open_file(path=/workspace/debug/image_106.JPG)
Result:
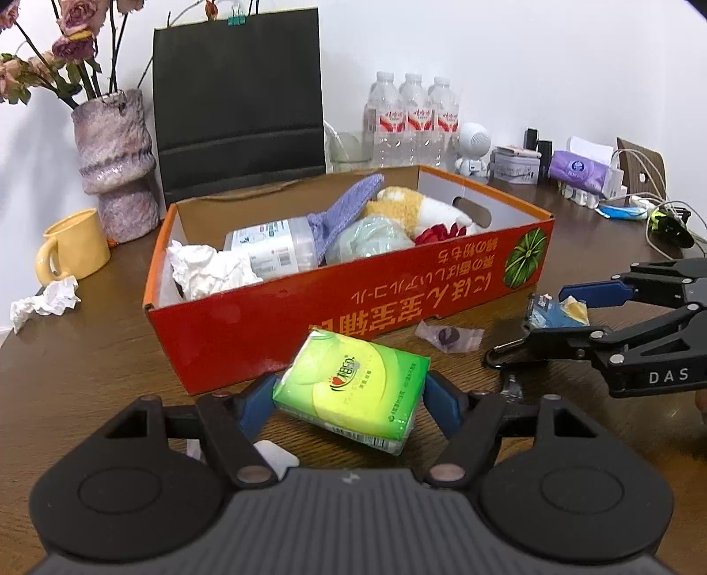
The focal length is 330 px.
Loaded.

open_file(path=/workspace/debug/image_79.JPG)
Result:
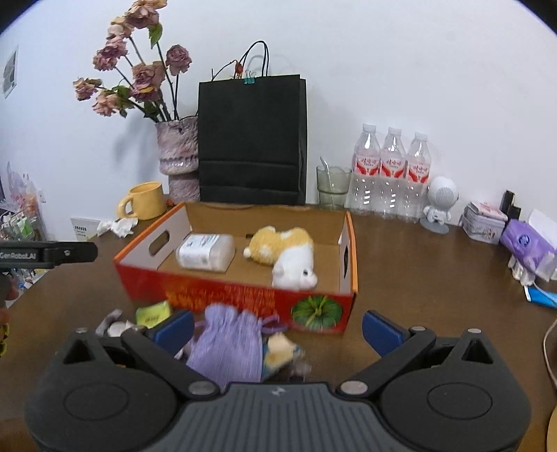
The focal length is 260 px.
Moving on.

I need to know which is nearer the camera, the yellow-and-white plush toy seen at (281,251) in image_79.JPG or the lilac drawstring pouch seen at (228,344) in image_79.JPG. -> the lilac drawstring pouch
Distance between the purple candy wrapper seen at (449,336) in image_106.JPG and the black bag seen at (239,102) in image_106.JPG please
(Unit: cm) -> 42.8 cm
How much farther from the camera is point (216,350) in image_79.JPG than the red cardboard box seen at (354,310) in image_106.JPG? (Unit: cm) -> 3.7 cm
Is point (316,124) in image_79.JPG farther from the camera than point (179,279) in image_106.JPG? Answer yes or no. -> yes
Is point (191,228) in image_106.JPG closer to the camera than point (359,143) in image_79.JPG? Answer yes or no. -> yes
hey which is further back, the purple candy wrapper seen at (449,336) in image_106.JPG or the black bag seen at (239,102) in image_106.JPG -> the black bag
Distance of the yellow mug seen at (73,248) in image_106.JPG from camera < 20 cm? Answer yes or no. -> no
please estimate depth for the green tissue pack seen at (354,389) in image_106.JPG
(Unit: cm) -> 14.1 cm
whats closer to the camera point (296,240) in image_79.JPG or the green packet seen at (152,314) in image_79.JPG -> the green packet seen at (152,314) in image_79.JPG
